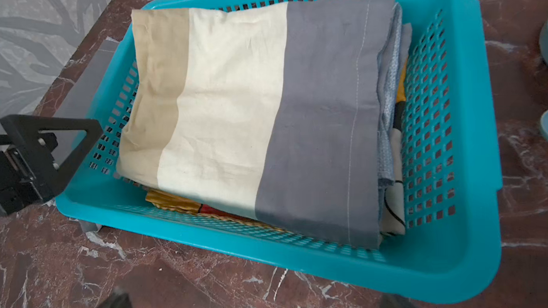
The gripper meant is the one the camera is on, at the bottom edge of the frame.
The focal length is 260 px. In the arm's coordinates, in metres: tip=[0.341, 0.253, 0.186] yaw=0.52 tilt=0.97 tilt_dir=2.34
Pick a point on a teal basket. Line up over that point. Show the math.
Teal basket: at (333, 262)
Going straight down, the gripper lands at: (319, 297)
Error right in the image ≈ 0.023 m
Error up in the image ≈ 0.019 m
Image right, in the arm's axes = (cos(yaw), sin(yaw)) = (cos(0.52), sin(0.52)) = (0.868, 0.497)
Image up, in the arm's axes = (-sin(yaw), cos(yaw)) = (-0.497, 0.868)
Move = error right × image right + error up × image up = 0.023 × (0.868, 0.497) + 0.019 × (-0.497, 0.868) = (0.011, 0.028) m
Goal = tip + move = (0.341, 0.253) + (0.011, 0.028) = (0.352, 0.281) m
Length of the move = √(0.011² + 0.028²) = 0.030 m
Lined up already (within 0.02 m)? 0.030 ≥ 0.02, so no
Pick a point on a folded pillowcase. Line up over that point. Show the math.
Folded pillowcase: at (254, 102)
Going straight down, the gripper lands at: (319, 297)
Error right in the image ≈ -0.046 m
Error up in the image ≈ 0.176 m
Image right, in the arm's axes = (cos(yaw), sin(yaw)) = (cos(0.52), sin(0.52)) = (0.868, 0.497)
Image up, in the arm's axes = (-sin(yaw), cos(yaw)) = (-0.497, 0.868)
Move = error right × image right + error up × image up = -0.046 × (0.868, 0.497) + 0.176 × (-0.497, 0.868) = (-0.127, 0.130) m
Goal = tip + move = (0.341, 0.253) + (-0.127, 0.130) = (0.214, 0.383) m
Length of the move = √((-0.127)² + 0.130²) = 0.182 m
Lined up already (within 0.02 m)? 0.182 ≥ 0.02, so no
